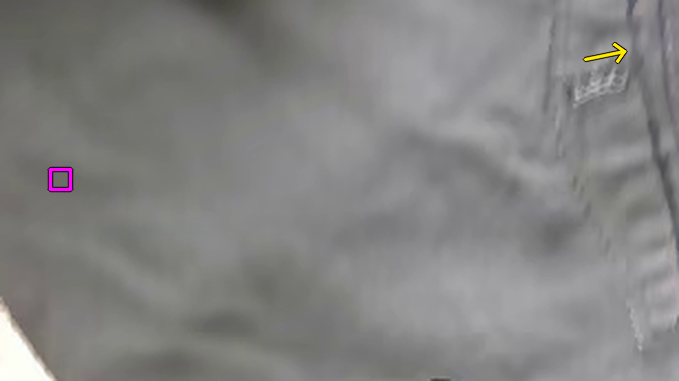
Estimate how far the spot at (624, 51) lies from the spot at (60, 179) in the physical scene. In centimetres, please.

16.7cm

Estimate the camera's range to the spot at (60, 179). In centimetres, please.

16.0cm

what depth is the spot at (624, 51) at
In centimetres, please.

22.8cm

